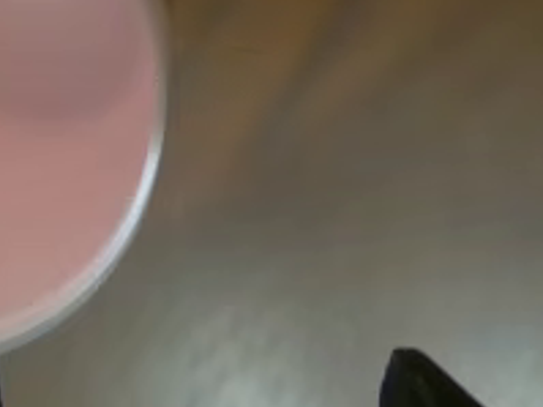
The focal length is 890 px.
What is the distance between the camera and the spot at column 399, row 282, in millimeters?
215 millimeters.
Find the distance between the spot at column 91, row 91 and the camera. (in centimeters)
19.5 centimeters.
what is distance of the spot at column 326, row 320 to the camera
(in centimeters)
21.8 centimeters.
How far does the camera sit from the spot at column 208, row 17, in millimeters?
194 millimeters.
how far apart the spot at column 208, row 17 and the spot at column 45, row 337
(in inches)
3.5 inches.
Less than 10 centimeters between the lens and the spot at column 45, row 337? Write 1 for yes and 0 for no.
0
